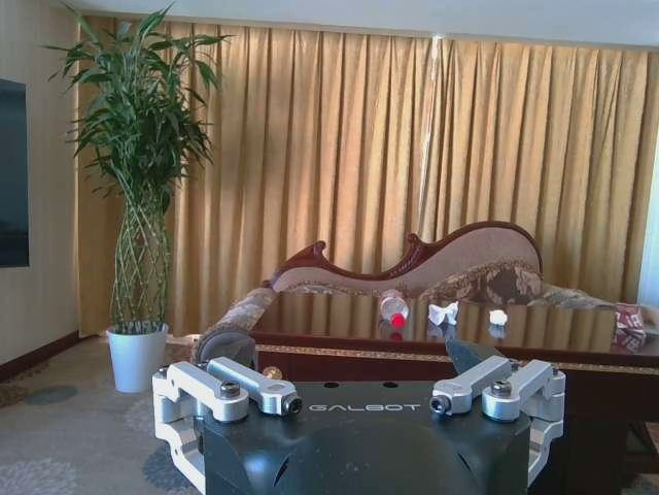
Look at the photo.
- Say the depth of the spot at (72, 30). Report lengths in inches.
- 108.9in.
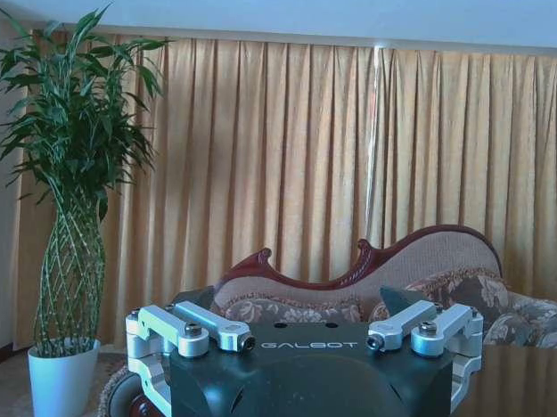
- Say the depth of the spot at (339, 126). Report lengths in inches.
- 100.9in.
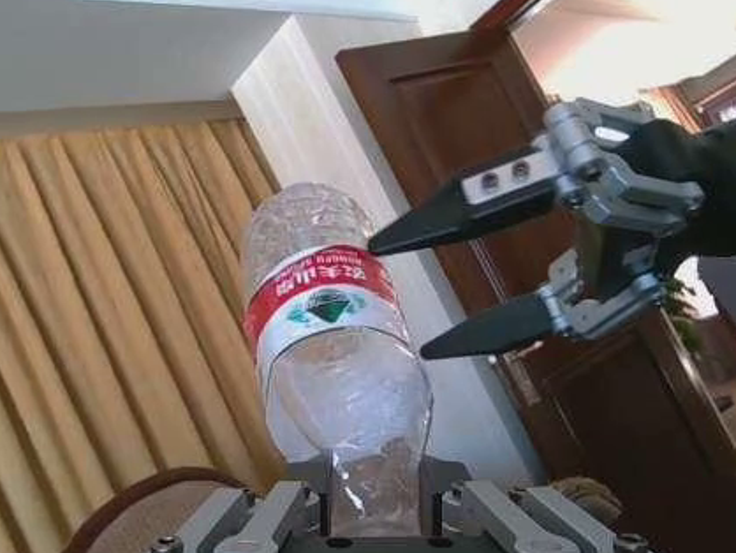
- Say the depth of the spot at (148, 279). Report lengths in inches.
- 100.5in.
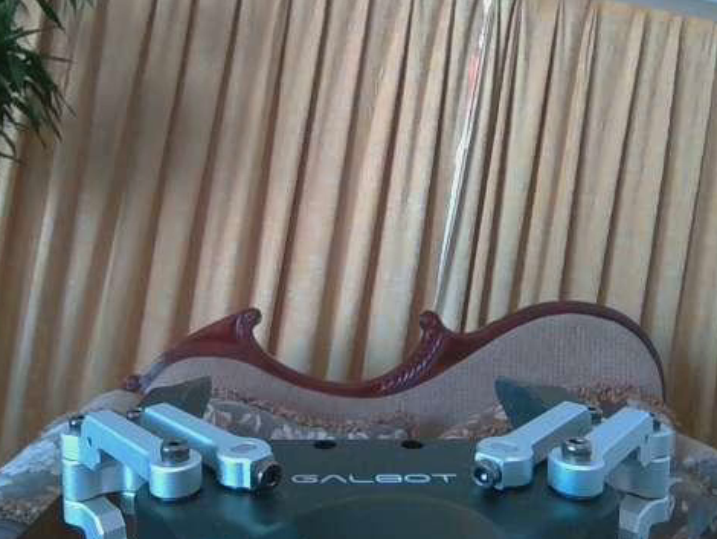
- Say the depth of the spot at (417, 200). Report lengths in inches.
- 95.9in.
